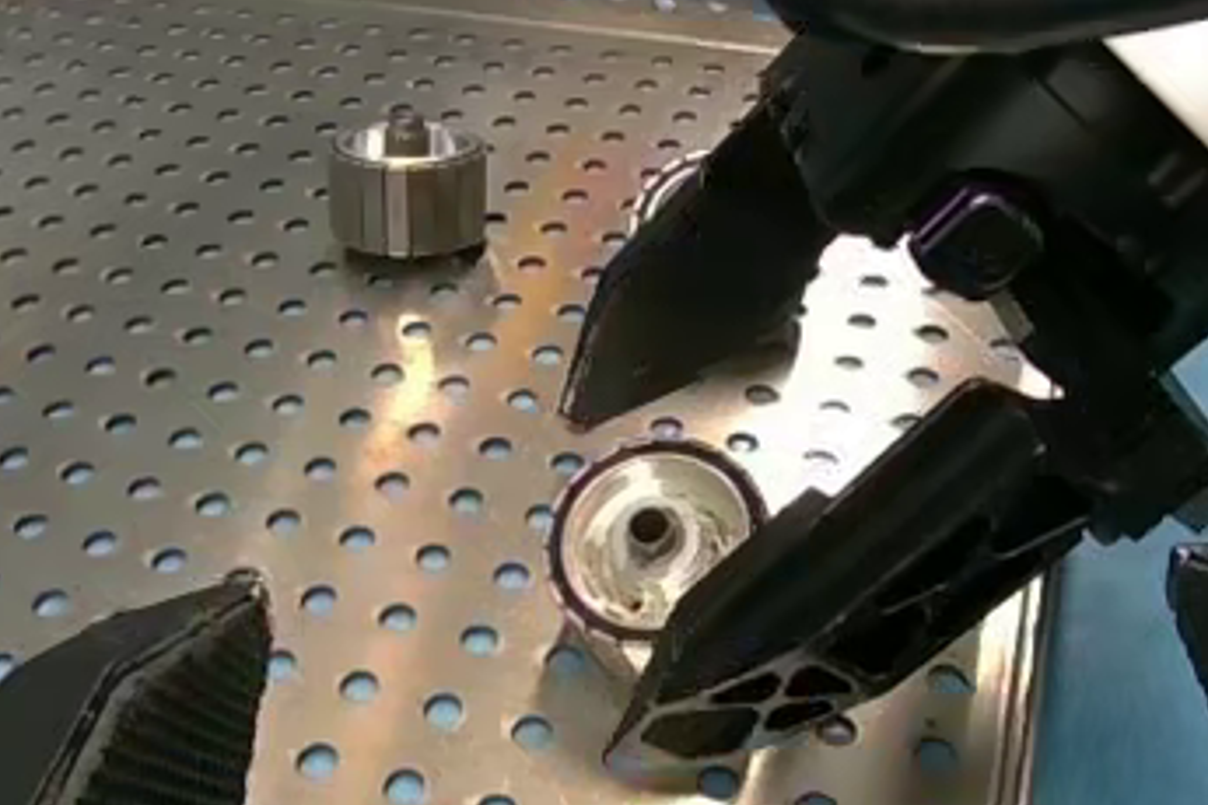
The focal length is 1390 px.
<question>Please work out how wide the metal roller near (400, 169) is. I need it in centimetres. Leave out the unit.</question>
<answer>3.3</answer>
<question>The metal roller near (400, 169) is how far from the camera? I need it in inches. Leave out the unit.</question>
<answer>11.3</answer>
